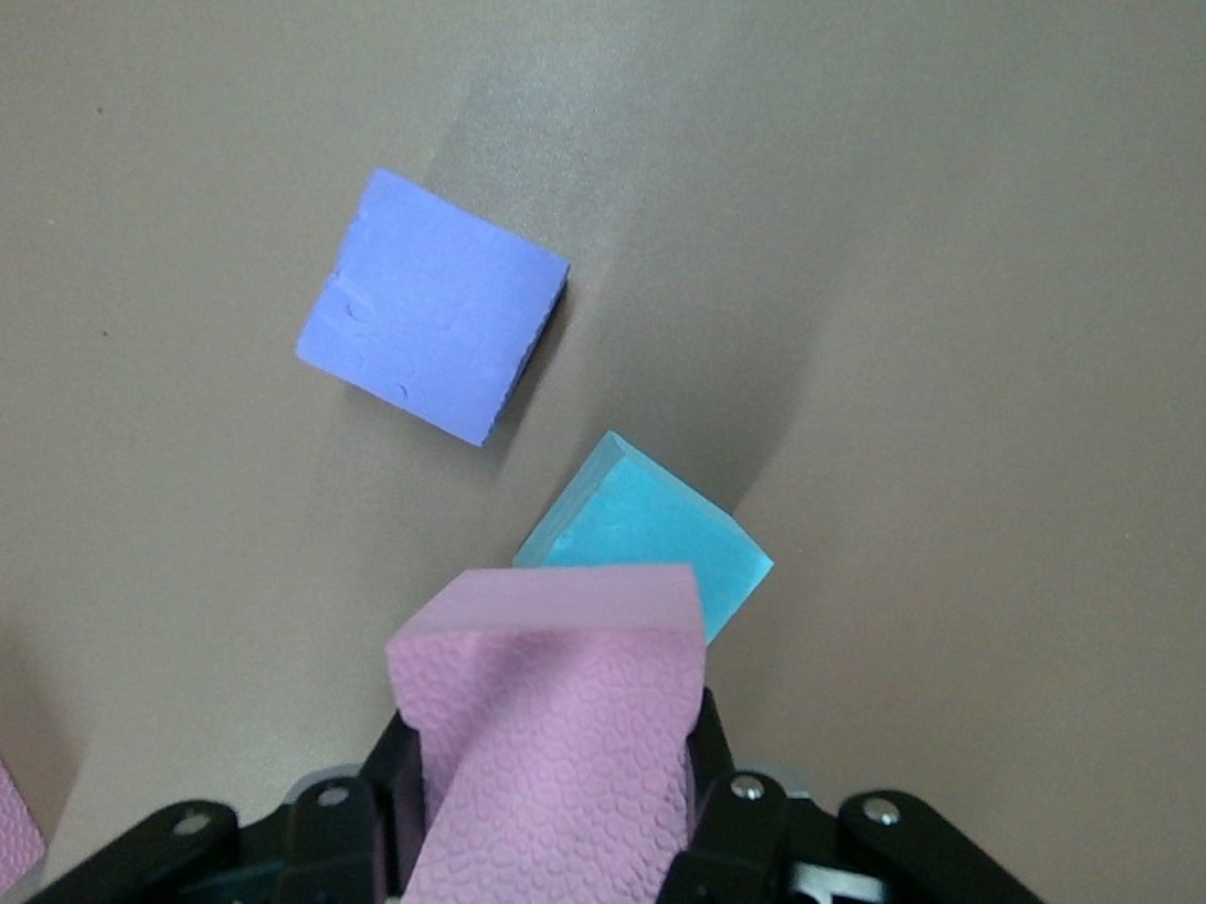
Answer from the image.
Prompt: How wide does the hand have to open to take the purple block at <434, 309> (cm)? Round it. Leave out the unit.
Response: 6

